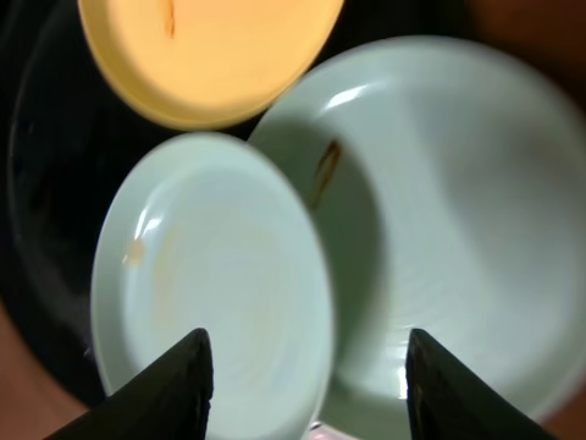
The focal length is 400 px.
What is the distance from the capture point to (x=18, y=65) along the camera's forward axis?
306mm

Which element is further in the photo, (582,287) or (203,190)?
(203,190)

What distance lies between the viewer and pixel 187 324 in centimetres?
25.4

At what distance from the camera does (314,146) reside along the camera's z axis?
0.21 meters

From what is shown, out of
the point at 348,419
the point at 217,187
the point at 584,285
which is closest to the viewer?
the point at 584,285

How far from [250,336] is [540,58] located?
8.32 inches

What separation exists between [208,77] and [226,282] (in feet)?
0.41

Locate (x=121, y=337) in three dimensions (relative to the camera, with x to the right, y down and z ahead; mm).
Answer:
(-115, 79, 268)

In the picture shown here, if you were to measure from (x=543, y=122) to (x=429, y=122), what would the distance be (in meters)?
0.05

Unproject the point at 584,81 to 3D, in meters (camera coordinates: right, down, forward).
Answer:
(0.139, -0.066, 0.183)

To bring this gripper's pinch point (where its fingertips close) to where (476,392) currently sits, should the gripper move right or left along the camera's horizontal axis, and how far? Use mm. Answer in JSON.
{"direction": "right", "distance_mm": 28}

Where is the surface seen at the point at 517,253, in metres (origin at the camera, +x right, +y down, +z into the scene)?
(0.098, 0.015, 0.170)

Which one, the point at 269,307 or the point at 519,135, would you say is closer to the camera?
the point at 519,135

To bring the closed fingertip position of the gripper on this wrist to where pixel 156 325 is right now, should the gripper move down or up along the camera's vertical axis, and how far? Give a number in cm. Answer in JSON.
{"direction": "down", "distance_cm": 3.5}

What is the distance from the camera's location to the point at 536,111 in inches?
6.39

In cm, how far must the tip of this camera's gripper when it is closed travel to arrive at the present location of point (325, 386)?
11.6

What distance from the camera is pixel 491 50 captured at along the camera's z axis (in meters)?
0.20

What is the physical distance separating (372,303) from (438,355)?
0.399ft

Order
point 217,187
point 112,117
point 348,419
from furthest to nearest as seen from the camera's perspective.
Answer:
point 112,117 → point 217,187 → point 348,419

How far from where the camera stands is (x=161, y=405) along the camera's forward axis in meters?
0.06

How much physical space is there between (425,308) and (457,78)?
10.7 cm

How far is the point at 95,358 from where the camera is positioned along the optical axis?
295mm

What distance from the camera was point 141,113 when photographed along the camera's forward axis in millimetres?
271

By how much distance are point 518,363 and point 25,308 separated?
344 millimetres

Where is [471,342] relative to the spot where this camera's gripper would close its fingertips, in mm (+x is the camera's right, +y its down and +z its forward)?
(79, 21, 82)

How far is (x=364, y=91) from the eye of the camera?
0.20 meters
